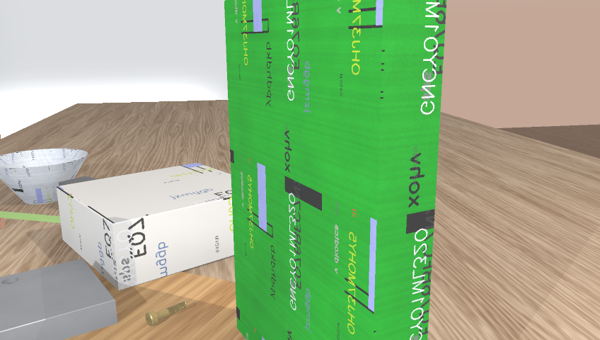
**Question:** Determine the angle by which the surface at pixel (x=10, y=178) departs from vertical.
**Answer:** 33°

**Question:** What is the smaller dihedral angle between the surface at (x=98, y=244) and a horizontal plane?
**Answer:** 90°

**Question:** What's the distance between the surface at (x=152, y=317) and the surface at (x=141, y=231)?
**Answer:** 80 millimeters

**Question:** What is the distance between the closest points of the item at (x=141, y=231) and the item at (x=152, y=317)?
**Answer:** 58 millimeters

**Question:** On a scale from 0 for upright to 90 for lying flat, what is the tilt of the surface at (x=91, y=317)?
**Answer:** 0°

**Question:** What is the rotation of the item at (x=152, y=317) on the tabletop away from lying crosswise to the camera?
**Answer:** 46°

